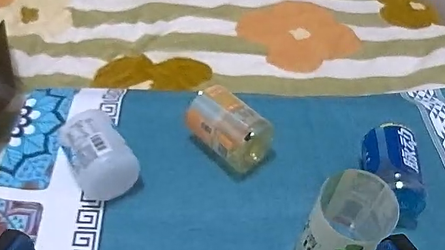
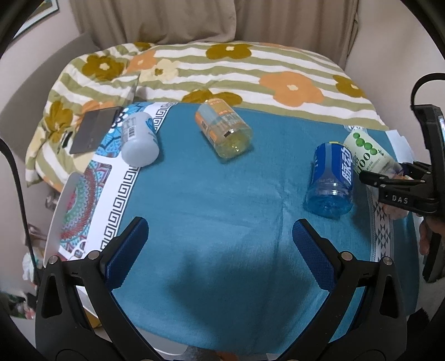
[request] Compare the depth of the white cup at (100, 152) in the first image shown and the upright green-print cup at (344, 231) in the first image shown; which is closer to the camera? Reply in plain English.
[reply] The upright green-print cup sits closer.
